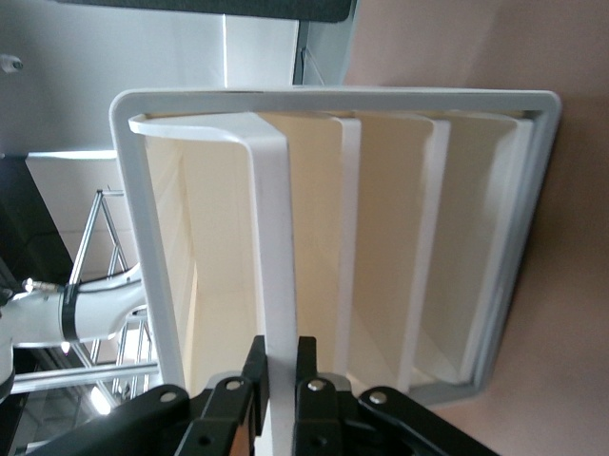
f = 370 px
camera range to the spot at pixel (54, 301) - 576 mm
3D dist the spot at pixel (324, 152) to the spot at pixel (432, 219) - 98 mm
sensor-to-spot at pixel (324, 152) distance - 246 mm
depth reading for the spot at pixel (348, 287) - 278 mm
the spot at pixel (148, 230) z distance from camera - 221 mm
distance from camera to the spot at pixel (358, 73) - 629 mm
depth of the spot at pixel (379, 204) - 281 mm
